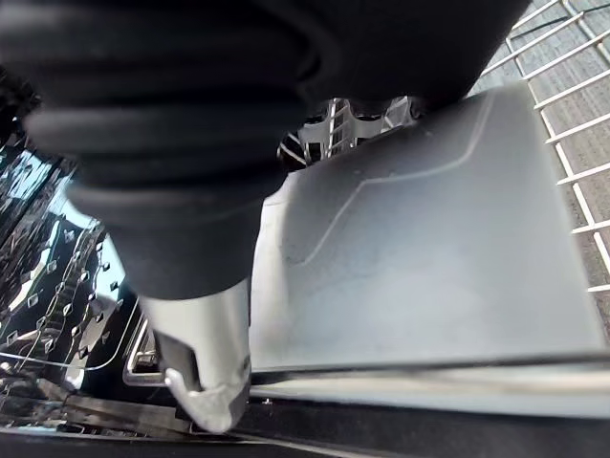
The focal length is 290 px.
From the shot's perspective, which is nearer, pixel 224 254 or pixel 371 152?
pixel 224 254

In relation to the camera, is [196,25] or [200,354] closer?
[196,25]

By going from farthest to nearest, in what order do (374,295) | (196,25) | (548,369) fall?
(374,295), (548,369), (196,25)

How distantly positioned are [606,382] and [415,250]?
0.155 feet

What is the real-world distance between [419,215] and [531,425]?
5.6 cm

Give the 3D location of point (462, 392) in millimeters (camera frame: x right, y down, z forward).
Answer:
(37, 39, 68)

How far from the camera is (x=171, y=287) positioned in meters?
0.06

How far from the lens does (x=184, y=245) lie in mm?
56

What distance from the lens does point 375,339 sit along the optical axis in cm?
8.3

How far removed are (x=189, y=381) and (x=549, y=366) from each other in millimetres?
83

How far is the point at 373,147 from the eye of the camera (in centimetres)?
10.9

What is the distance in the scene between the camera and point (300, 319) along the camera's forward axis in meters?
0.09

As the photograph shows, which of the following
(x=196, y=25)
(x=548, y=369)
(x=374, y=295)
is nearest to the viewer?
(x=196, y=25)

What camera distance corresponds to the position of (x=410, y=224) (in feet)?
0.29

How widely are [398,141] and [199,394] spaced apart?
10.0 centimetres

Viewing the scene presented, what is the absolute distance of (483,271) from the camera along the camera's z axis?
76mm

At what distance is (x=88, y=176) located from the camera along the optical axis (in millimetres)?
50

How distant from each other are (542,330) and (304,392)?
0.211 feet

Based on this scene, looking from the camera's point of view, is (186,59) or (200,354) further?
(200,354)

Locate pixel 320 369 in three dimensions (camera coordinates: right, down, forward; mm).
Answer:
(5, 43, 86)

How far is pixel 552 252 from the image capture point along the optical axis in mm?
70

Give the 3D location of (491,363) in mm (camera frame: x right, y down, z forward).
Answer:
(44, 32, 68)

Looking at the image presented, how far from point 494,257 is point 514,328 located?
18 millimetres
